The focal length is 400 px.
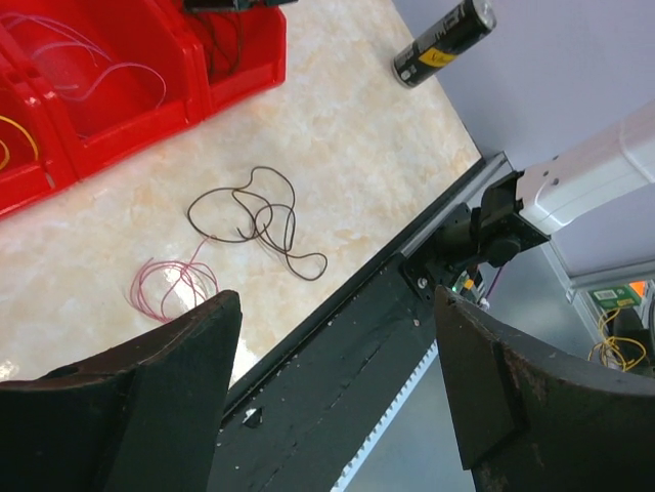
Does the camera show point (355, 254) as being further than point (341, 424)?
Yes

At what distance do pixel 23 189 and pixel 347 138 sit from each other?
0.353m

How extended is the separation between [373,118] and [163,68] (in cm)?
29.8

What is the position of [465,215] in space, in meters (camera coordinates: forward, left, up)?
(0.608, -0.201, 0.047)

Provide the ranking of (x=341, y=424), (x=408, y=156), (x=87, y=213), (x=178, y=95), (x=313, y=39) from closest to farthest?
(x=87, y=213), (x=178, y=95), (x=341, y=424), (x=313, y=39), (x=408, y=156)

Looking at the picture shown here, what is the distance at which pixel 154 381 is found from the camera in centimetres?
8.0

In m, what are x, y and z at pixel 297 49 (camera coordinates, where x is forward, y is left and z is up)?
(0.504, 0.045, 0.249)

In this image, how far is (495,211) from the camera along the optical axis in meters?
0.451

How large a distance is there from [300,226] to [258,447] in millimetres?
217

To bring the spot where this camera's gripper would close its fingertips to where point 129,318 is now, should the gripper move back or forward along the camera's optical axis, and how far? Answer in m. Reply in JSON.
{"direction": "forward", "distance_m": 0.161}

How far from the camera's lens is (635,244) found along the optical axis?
2.258 ft

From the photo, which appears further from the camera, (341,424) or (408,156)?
(408,156)

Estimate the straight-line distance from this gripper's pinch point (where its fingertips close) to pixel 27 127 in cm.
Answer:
23.9

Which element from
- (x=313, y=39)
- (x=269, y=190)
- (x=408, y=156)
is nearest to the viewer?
(x=269, y=190)

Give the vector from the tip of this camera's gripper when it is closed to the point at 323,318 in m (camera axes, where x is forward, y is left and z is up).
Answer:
(0.270, 0.010, -0.056)

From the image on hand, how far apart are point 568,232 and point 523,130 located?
208mm

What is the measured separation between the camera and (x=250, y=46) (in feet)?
1.384

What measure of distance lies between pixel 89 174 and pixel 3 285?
94 mm

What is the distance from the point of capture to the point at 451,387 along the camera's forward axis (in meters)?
0.123

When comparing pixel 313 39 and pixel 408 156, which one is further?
pixel 408 156

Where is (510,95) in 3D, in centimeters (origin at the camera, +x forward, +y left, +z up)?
(69.8, -31.2, 26.5)

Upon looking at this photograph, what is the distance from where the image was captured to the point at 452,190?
0.631 meters

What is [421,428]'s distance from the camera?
452 mm

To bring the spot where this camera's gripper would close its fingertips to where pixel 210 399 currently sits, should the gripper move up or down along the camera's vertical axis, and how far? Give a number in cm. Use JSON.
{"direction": "down", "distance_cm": 2.4}

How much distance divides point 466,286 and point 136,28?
19.35 inches

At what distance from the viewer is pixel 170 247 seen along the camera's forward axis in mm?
344

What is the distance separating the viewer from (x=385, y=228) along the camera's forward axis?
1.679 ft
